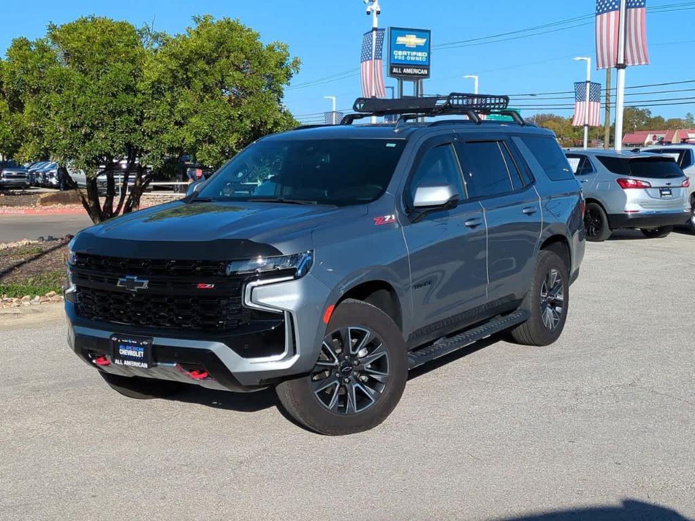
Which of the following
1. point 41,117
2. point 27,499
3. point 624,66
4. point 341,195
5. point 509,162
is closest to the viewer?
point 27,499

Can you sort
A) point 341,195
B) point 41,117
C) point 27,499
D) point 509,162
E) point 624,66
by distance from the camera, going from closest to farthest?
point 27,499
point 341,195
point 509,162
point 41,117
point 624,66

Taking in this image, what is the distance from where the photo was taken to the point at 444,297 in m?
6.17

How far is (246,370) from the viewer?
4836mm

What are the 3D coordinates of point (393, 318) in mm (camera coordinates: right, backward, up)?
(311, -5762, -388)

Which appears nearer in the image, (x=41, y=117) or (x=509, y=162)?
(x=509, y=162)

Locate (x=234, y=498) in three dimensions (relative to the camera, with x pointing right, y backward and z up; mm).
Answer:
(-586, -4465, -1236)

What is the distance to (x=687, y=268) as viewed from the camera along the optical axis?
12914mm

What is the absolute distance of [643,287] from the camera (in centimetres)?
1120

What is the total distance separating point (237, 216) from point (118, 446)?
159 cm

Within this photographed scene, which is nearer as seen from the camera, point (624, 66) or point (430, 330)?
point (430, 330)

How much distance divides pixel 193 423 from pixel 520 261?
3.10m

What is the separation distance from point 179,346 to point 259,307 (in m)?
0.51

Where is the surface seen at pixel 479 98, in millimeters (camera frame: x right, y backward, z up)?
(1194, -7797, 1465)

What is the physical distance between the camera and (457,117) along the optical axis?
28.3 ft

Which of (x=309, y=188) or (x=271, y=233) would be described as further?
(x=309, y=188)

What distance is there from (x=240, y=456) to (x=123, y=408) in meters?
1.34

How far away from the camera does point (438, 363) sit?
725cm

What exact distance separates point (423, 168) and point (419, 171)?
0.26ft

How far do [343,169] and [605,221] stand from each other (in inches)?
449

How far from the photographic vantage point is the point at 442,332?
630cm

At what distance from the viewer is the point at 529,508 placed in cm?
432

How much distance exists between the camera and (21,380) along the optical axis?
6781 mm
